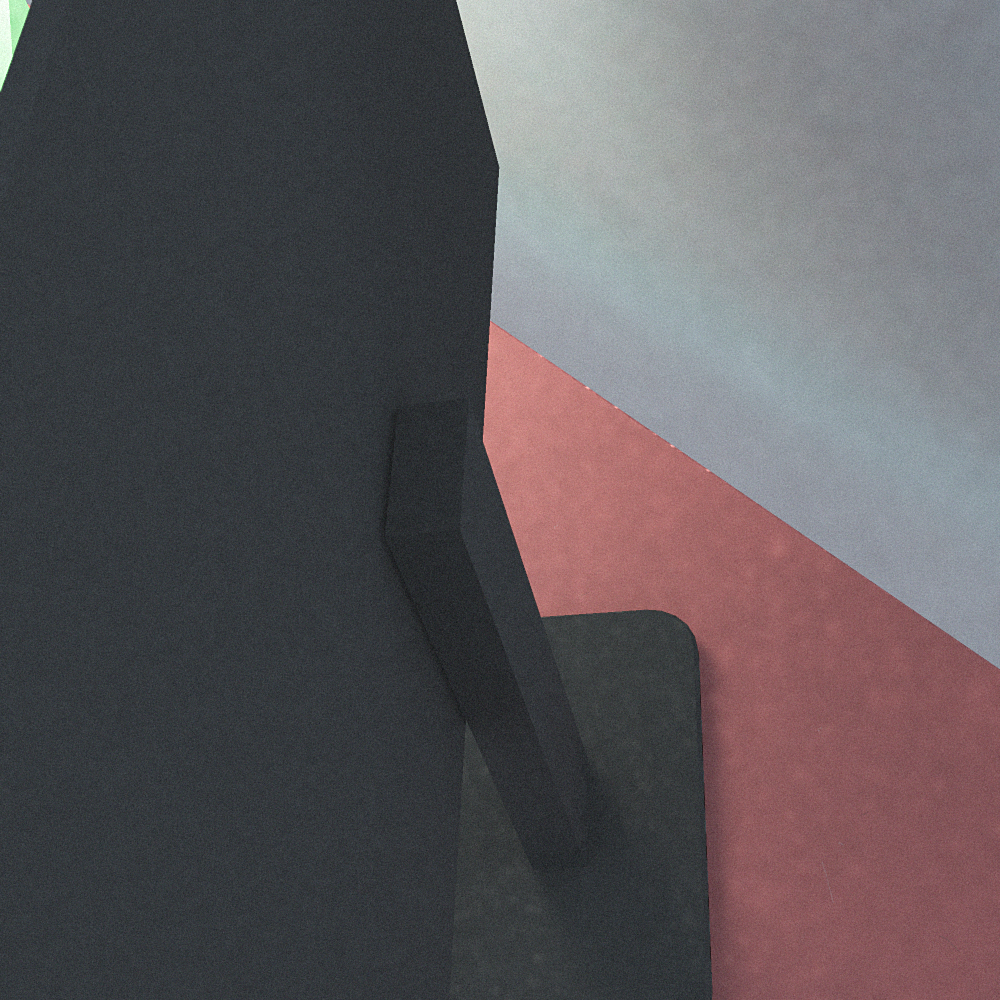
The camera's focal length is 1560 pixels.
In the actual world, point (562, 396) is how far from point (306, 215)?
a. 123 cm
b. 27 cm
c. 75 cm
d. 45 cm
d
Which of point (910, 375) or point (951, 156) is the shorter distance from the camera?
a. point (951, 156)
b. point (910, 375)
a
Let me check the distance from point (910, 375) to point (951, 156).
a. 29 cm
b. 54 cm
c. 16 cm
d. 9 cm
c
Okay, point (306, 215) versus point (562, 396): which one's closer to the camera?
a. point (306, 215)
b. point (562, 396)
a
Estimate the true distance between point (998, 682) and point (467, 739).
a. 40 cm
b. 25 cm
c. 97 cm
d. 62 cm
b
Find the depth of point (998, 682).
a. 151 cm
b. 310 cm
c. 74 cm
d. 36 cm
c
